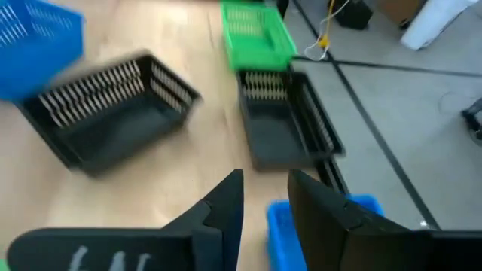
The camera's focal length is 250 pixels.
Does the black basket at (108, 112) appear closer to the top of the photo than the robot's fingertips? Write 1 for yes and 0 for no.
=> 1
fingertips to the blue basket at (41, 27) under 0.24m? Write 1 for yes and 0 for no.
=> 0
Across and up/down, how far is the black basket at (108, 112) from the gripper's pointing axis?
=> 0.185m to the left / 0.024m down
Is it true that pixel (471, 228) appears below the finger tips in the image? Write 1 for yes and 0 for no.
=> 1
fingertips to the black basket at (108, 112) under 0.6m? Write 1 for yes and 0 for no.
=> 1
